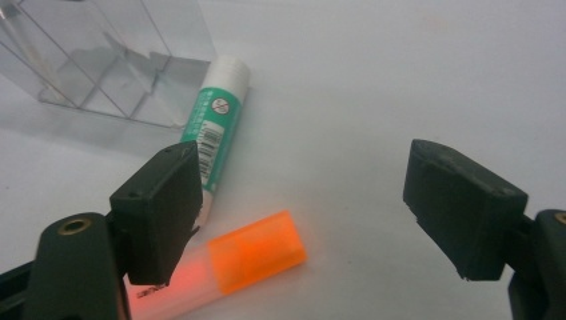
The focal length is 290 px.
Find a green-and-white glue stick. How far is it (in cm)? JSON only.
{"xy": [215, 115], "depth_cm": 15.2}
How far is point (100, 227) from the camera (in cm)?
6.5
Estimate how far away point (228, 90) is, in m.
0.161
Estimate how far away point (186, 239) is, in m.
0.086
